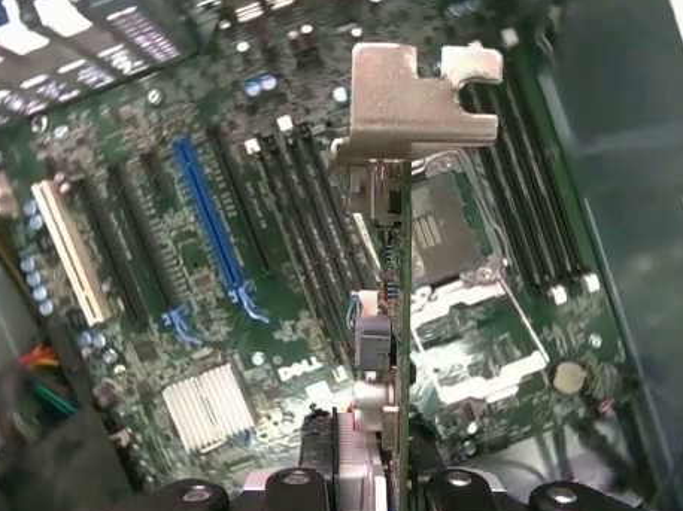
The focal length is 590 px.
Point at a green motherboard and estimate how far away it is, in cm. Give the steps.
Pixel: (193, 179)
Endpoints: (92, 375), (555, 139)
Apparent size = sqrt((555 - 92)**2 + (375 - 139)**2) = 520 px
True size ~ 31.0 cm
Depth = focal length * true size / apparent size = 590 * 31.0 / 520 = 35.2 cm
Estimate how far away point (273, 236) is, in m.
0.345
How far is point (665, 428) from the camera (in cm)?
34.3
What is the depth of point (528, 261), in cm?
34.9
